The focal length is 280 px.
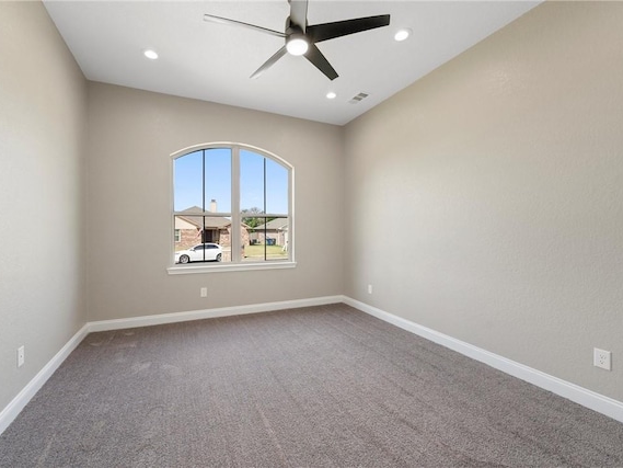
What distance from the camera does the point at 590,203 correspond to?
201 centimetres

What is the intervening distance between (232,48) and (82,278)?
2.94 meters

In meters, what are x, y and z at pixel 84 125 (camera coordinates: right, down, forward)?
(-2.60, -1.24, 3.09)

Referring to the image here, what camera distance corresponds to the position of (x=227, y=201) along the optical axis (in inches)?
159

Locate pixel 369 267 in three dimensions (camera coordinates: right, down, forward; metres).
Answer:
(0.84, 0.50, 4.15)

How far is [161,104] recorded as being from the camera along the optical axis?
353 centimetres

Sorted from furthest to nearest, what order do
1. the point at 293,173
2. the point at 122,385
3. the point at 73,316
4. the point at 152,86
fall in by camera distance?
the point at 293,173
the point at 152,86
the point at 73,316
the point at 122,385

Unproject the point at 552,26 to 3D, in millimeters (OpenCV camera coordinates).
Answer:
(1812, -1564, 2184)

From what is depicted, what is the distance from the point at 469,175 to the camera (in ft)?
9.18

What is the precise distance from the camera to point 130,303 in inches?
133

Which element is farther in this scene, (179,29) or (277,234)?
(277,234)

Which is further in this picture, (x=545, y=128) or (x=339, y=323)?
(x=339, y=323)

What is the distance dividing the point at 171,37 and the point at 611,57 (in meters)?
3.36

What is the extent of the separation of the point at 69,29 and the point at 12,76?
1.04 meters

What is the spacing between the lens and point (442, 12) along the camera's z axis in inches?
90.4

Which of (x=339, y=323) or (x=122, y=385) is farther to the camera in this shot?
(x=339, y=323)

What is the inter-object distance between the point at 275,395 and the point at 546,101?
3045 millimetres

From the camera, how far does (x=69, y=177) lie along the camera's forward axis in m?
2.67

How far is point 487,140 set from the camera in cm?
264

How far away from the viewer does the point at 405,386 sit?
7.31ft

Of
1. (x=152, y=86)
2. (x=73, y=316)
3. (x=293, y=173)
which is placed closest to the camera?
(x=73, y=316)

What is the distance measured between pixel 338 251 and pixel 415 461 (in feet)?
11.0

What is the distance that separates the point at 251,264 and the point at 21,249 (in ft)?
8.30
